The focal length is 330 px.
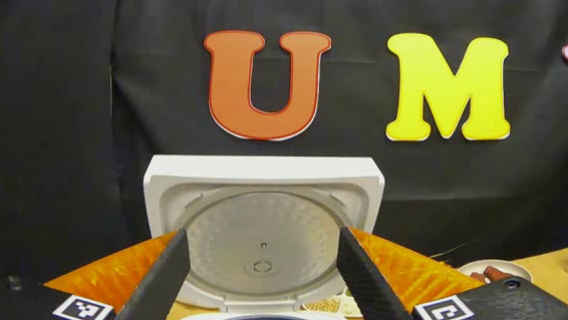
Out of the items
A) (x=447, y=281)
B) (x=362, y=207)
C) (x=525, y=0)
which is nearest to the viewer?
(x=447, y=281)

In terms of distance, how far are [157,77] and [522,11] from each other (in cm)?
102.4

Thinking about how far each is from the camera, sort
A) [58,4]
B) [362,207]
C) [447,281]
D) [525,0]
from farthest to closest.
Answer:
[525,0]
[58,4]
[362,207]
[447,281]

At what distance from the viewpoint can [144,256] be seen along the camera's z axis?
12.6 cm

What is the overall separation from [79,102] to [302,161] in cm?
64.0

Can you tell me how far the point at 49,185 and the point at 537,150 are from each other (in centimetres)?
124.3

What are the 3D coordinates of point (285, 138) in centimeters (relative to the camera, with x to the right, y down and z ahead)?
(0.4, -5.7, 76.4)

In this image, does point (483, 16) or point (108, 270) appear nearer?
point (108, 270)

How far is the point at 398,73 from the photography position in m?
0.713

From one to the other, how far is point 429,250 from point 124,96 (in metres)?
0.928

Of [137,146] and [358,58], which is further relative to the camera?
[137,146]

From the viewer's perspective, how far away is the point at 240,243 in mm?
313

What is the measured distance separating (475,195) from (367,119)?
14.68 inches

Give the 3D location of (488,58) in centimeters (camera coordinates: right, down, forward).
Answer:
(53.5, -26.5, 66.5)

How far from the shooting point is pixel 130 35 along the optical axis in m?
0.714

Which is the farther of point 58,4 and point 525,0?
point 525,0

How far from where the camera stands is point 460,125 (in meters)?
0.714

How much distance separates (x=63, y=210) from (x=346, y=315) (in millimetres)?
695

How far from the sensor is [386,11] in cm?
67.9

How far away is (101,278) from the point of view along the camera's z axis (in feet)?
0.332

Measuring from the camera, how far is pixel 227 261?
1.061 feet

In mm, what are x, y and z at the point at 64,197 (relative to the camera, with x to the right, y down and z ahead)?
(-537, 137, 660)

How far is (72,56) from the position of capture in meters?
0.610
